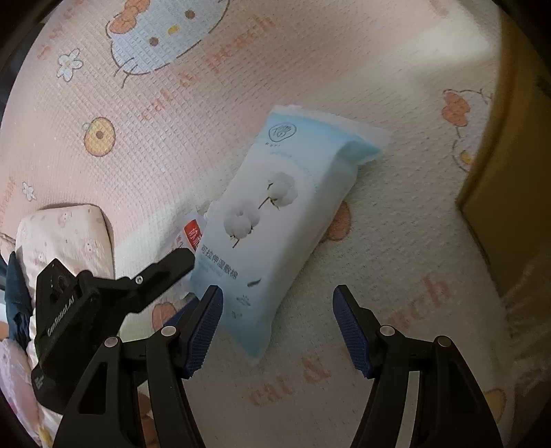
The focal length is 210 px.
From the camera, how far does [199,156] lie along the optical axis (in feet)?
0.78

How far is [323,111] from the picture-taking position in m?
0.19

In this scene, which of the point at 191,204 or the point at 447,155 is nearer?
the point at 447,155

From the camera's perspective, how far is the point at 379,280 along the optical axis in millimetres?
128

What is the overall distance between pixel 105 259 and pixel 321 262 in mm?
311

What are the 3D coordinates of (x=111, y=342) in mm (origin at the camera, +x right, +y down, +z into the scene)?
(-70, 48, 60)

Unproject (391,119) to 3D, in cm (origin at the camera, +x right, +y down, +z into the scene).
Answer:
(11.1, -10.6, 15.9)

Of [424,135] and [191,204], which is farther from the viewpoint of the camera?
[191,204]

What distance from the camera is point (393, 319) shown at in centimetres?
11.5

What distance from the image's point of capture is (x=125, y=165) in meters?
0.25

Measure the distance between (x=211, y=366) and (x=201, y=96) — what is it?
0.957 feet

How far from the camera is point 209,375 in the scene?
0.15 m

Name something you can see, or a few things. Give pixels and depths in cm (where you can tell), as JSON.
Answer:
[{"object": "spout pouch", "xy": [191, 238]}, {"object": "mat", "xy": [396, 262], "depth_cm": 12.6}, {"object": "pillow", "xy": [65, 238]}, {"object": "wipes pack", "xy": [276, 221], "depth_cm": 13.5}]

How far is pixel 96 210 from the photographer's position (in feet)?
0.82

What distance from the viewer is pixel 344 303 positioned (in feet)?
0.32

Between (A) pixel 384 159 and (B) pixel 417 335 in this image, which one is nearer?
(B) pixel 417 335

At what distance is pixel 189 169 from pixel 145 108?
0.11m

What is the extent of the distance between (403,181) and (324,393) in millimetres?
169
